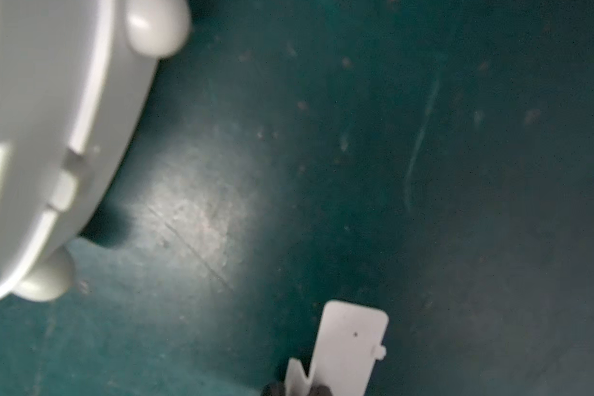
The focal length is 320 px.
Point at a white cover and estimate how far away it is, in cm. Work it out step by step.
Location: (349, 358)
Edge pixels: (288, 364), (364, 392)
Span in pixels = √((364 - 288)² + (392 - 364)²) = 81 px
Real span ≈ 2.4 cm
Depth = focal length · real span / span in pixels = 320 · 2.4 / 81 = 9.5 cm
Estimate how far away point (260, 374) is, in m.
0.100
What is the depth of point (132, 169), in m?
0.081
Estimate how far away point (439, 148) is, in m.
0.074
